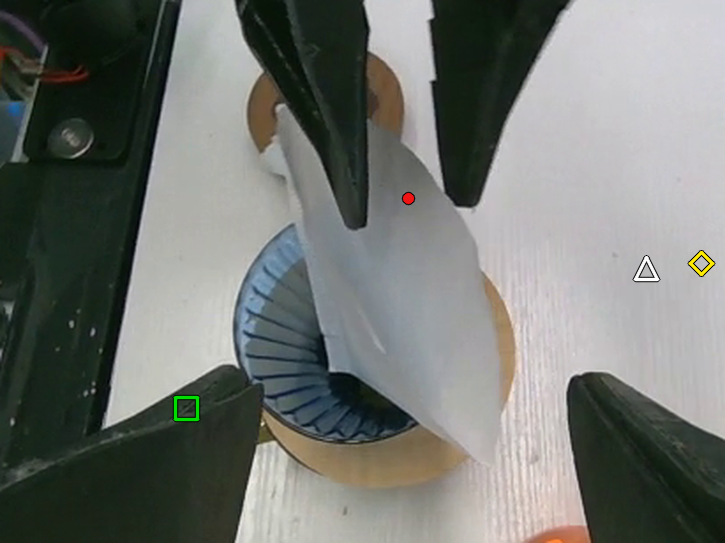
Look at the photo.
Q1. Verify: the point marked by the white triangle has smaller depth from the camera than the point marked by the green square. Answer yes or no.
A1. No.

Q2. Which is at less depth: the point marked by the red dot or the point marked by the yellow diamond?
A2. The point marked by the red dot.

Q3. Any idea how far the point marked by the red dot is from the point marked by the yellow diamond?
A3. About 10.3 inches.

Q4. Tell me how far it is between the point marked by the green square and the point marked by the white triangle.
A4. About 14.0 inches.

